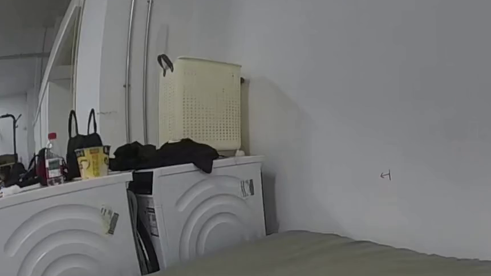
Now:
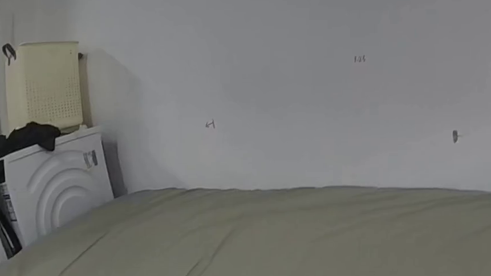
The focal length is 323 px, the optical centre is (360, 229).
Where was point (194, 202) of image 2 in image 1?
[367, 259]
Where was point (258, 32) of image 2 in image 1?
[448, 85]
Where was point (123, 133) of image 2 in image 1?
[284, 167]
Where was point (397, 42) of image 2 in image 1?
out of view
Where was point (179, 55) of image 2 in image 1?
[356, 97]
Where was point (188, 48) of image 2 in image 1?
[367, 91]
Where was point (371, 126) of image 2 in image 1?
out of view
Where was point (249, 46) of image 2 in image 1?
[437, 98]
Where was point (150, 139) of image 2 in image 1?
[314, 179]
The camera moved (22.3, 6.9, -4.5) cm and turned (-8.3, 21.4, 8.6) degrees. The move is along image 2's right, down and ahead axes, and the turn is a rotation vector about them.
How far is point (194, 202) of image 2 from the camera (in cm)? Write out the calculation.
Same point in image 1: (367, 259)
Lens distortion: too large to triangulate
Estimated depth ≈ 105.0 cm
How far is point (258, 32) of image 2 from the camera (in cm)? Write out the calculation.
Same point in image 1: (448, 85)
Lens distortion: too large to triangulate
Estimated depth ≈ 105.4 cm
